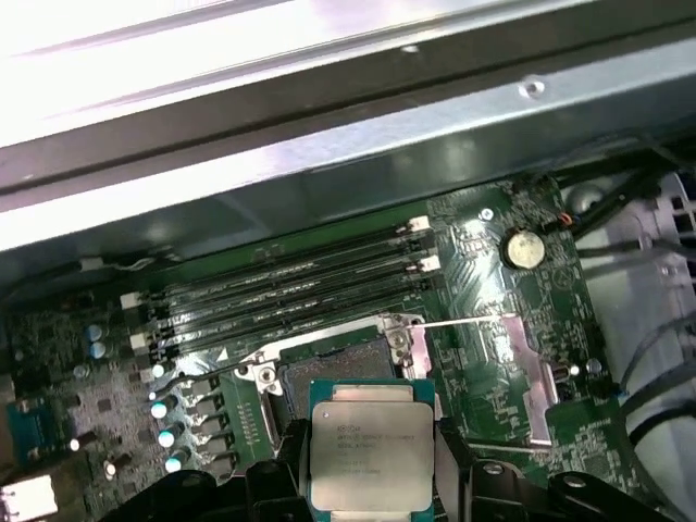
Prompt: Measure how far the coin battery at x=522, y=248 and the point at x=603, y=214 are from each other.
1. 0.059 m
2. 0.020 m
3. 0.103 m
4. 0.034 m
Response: 1.

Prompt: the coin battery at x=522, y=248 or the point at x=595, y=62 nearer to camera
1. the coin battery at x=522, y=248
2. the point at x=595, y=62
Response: 2.

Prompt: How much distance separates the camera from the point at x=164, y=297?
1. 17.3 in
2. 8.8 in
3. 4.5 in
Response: 2.

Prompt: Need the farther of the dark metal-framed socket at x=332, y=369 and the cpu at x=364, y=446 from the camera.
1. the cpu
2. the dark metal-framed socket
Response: 2.

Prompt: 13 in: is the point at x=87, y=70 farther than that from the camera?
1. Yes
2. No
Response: 2.

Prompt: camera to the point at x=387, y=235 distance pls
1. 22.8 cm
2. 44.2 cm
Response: 1.

